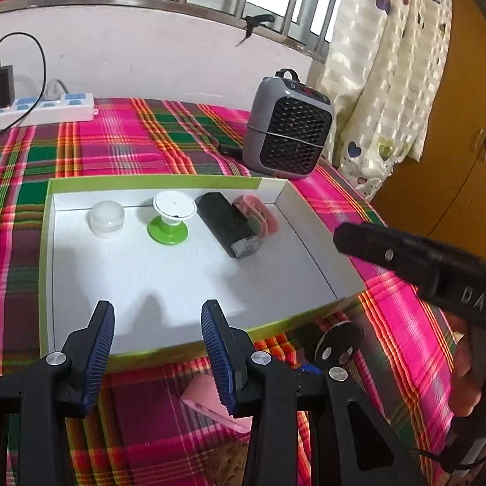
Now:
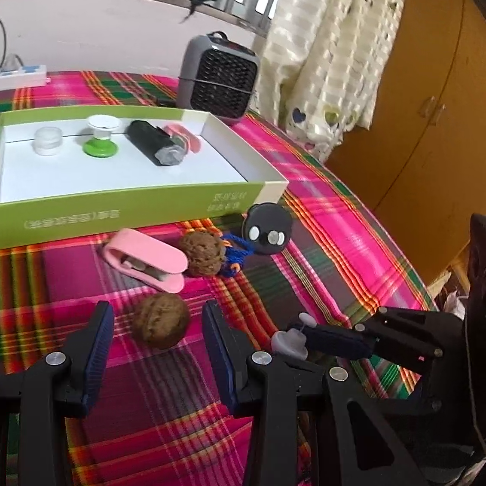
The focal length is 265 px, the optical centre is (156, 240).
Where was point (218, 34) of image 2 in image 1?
[289, 73]
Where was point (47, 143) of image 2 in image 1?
[107, 226]
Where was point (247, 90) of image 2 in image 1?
[320, 145]
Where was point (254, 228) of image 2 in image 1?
[328, 349]
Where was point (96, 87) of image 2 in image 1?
[151, 124]
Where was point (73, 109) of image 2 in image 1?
[133, 175]
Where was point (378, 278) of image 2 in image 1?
[423, 365]
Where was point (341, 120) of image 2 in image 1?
[394, 152]
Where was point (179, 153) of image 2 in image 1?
[257, 243]
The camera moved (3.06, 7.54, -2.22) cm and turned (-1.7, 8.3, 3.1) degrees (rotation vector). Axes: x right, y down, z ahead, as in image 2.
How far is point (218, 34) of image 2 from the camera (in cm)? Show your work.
Match in image 1: (289, 73)
Lens distortion: too large to triangulate
Depth ≈ 31.8 cm
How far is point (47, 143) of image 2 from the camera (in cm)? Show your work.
Match in image 1: (107, 226)
Lens distortion: too large to triangulate
Depth ≈ 21.2 cm
